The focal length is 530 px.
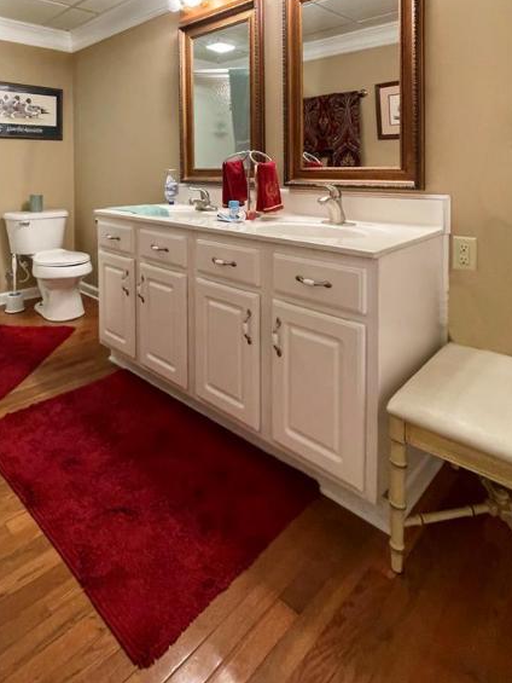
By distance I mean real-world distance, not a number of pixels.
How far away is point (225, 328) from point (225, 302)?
0.10 metres

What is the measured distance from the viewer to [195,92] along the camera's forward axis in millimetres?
2946

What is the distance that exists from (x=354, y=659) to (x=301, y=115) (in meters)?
2.07

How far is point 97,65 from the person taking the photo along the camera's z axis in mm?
3874

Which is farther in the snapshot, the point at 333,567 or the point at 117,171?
the point at 117,171

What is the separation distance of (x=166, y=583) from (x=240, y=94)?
222 centimetres

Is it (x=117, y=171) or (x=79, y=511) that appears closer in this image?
(x=79, y=511)

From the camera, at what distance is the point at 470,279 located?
1893mm

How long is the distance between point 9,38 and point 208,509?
384cm

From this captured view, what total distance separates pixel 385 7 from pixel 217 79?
3.38 ft

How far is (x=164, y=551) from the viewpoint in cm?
156

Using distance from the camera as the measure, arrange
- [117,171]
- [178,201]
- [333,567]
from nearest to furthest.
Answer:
[333,567] → [178,201] → [117,171]

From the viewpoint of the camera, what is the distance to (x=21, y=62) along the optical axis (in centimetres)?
398

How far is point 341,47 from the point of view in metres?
2.17

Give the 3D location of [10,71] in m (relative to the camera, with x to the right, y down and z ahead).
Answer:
(-1.82, -1.99, 3.95)

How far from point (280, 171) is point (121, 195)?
172cm

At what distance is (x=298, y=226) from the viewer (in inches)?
84.0

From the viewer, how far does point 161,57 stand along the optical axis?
320 cm

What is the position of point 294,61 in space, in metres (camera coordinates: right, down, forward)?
(0.16, -1.21, 2.34)

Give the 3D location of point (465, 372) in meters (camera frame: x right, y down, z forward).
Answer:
(0.62, 0.09, 1.59)

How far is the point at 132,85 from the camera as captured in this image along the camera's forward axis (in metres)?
3.51

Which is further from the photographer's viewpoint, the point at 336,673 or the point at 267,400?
the point at 267,400

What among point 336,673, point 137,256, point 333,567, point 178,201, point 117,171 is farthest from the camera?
point 117,171
